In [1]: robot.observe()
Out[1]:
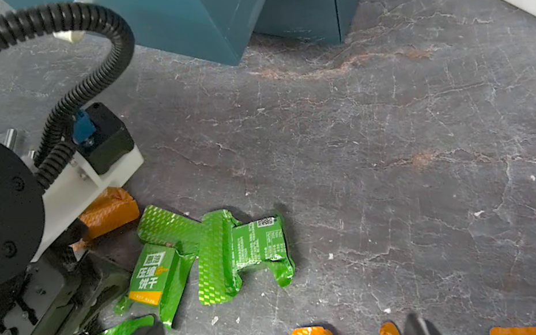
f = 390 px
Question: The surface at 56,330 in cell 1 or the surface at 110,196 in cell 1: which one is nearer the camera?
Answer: The surface at 56,330 in cell 1

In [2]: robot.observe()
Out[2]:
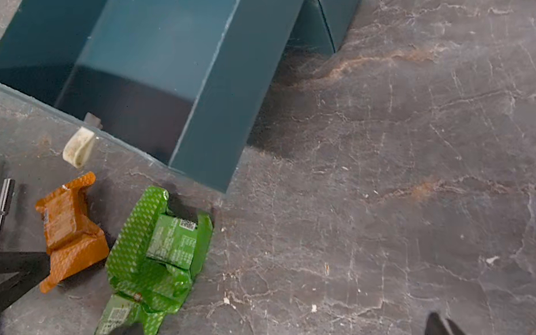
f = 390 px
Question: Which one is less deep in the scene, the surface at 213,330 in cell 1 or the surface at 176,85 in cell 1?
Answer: The surface at 213,330 in cell 1

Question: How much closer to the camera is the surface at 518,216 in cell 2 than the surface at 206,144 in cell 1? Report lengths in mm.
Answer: 141mm

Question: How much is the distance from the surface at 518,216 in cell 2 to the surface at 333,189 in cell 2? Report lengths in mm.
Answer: 118mm

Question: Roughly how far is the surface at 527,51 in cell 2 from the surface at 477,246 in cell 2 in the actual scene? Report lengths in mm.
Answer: 136mm

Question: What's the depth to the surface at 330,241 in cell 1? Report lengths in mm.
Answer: 311mm

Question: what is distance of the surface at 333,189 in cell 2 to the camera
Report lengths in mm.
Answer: 286mm

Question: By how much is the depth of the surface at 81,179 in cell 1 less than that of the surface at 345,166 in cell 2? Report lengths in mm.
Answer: 51mm

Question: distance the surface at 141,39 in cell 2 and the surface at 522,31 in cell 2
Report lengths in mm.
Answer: 284mm

